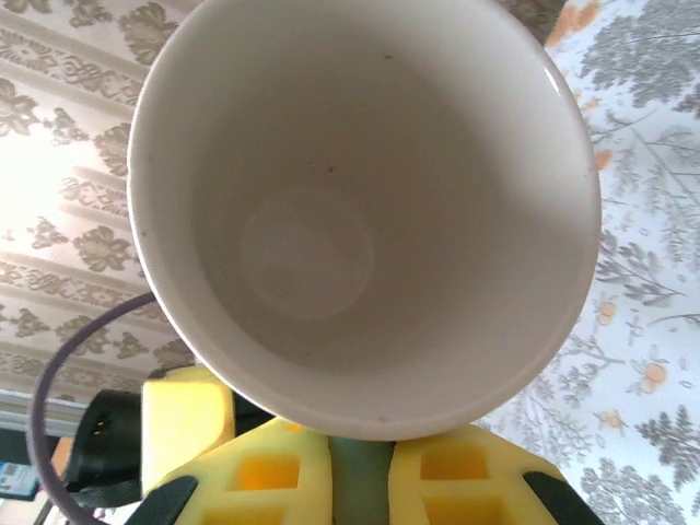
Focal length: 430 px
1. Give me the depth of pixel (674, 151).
304mm
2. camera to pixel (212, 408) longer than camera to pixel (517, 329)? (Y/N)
Y
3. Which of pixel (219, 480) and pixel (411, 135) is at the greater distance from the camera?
pixel (411, 135)
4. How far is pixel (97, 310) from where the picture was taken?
605mm
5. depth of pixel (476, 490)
59mm
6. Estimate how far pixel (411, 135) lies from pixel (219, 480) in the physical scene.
92mm
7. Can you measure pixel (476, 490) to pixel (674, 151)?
344mm
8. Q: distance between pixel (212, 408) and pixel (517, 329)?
91mm
